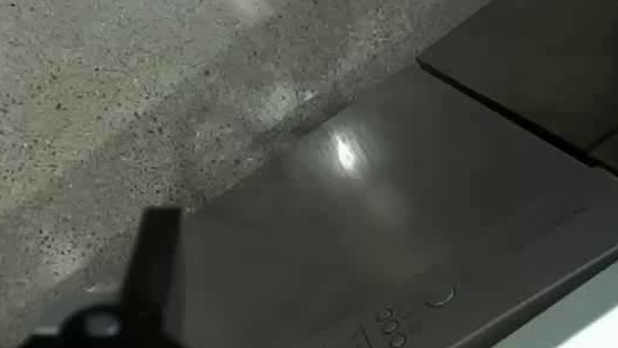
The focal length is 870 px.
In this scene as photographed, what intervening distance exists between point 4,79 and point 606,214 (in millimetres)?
1020

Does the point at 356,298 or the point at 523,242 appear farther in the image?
the point at 356,298

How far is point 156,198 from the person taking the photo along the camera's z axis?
1.41m

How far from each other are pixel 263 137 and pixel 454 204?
67.1cm

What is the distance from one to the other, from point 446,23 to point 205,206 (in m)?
0.48

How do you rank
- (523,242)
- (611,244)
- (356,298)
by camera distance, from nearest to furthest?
(611,244) → (523,242) → (356,298)

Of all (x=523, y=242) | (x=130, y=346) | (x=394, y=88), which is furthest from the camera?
(x=394, y=88)

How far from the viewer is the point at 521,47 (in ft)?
3.32

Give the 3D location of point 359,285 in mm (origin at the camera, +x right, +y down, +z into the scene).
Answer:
(41, 93, 738)

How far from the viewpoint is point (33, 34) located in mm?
1326

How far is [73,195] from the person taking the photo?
139.6 cm

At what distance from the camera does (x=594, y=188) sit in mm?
637

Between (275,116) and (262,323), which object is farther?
(275,116)

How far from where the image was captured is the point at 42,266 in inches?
56.00

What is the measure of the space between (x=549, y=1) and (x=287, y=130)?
47.3 centimetres

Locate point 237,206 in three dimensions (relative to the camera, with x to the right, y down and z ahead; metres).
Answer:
(-0.099, 0.044, 1.190)

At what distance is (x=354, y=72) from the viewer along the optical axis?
54.53 inches

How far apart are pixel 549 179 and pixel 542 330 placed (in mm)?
190

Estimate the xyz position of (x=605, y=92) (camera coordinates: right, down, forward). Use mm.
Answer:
(256, -71, 769)

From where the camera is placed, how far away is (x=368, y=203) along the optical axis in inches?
35.09

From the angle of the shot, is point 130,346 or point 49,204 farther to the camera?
point 49,204

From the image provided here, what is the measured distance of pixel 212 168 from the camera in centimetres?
140.4

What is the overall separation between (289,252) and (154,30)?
57.5cm
